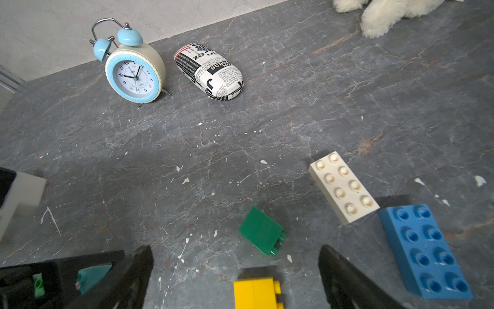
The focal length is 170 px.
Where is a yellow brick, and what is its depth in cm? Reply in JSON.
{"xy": [257, 293], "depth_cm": 16.0}
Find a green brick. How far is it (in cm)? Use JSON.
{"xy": [261, 234], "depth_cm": 18.0}
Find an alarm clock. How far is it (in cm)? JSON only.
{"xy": [133, 71], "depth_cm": 28.3}
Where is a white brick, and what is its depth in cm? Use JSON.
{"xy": [343, 187], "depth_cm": 17.5}
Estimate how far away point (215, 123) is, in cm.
27.4
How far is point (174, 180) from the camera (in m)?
0.250
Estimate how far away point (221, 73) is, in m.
0.265
